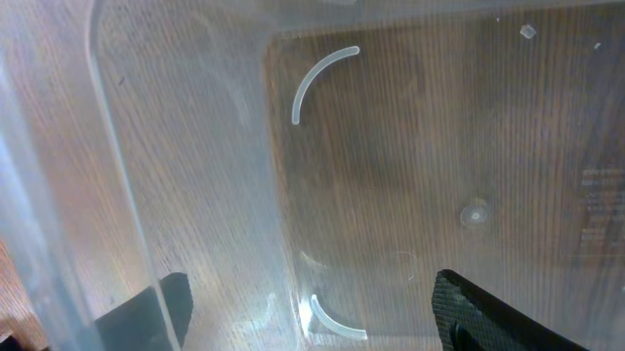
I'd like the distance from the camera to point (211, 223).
Approximately 0.157 meters
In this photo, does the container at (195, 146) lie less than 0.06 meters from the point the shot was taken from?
No
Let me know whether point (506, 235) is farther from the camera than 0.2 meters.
No
